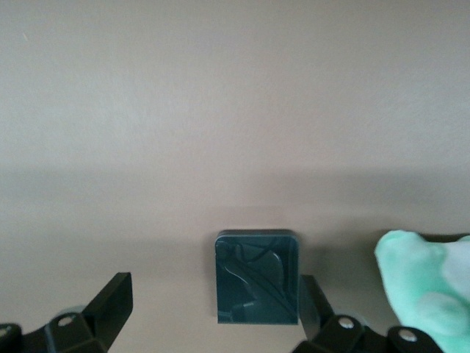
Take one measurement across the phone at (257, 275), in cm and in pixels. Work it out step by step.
True size ≈ 8.3 cm
Opposite edges: (257, 231), (257, 323)
Apparent size = 323 - 231 = 92 px
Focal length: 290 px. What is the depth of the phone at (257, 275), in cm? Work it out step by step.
Distance from the camera = focal length × true size / apparent size = 290 × 8.3 / 92 = 26.2 cm
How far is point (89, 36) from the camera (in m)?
0.247
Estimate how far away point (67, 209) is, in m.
0.265
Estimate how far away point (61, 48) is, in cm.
25.0
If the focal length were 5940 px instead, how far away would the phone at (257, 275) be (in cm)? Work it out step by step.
Distance from the camera = focal length × true size / apparent size = 5940 × 8.3 / 92 = 535.9 cm
